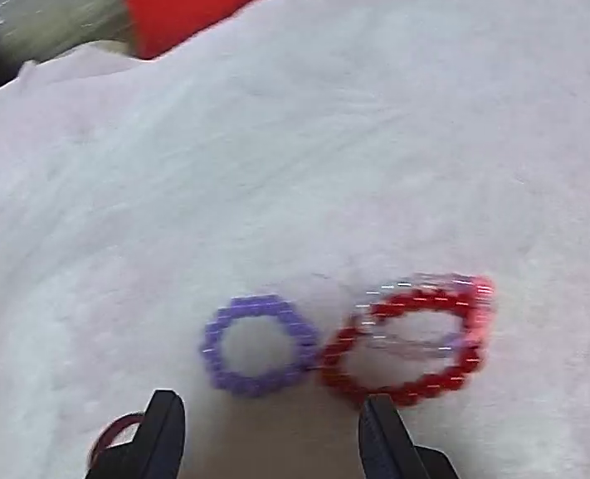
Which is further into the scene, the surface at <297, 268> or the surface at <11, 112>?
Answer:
the surface at <11, 112>
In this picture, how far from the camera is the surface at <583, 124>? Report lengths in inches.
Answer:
9.4 inches
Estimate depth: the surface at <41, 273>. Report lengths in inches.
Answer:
14.5 inches
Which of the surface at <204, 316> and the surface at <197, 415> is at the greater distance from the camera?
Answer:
the surface at <204, 316>
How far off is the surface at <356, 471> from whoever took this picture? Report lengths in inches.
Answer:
6.9 inches
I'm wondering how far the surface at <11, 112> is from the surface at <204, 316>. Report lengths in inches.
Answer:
19.3 inches
